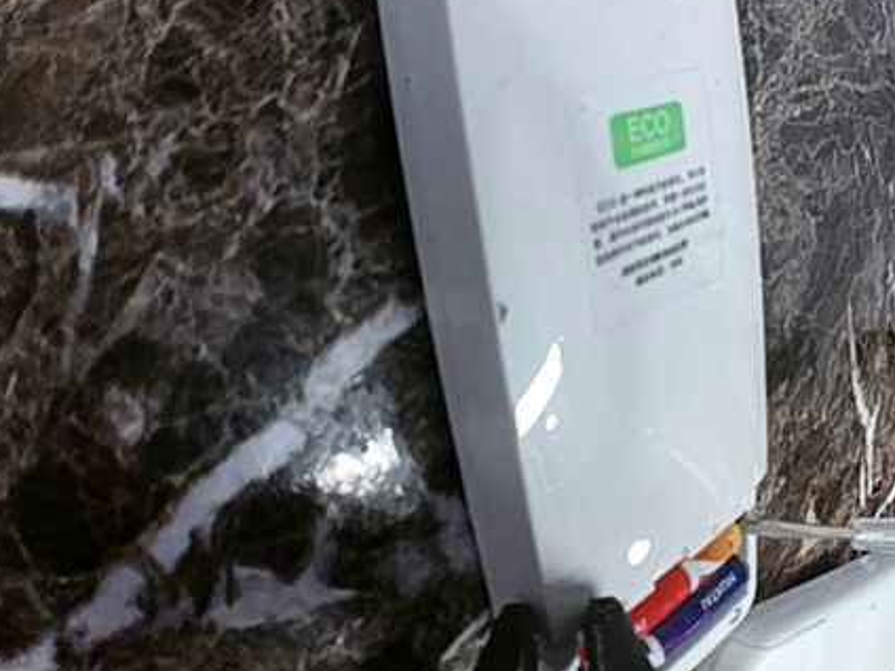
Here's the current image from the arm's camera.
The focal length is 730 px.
Need the left-right offset of the blue-purple battery located at (712, 602) wrt the fingertips. Measure in centimeters.
right by 2.8 cm
Distance of the blue-purple battery located at (712, 602) from the lens, in centimeters?
around 11.8 cm
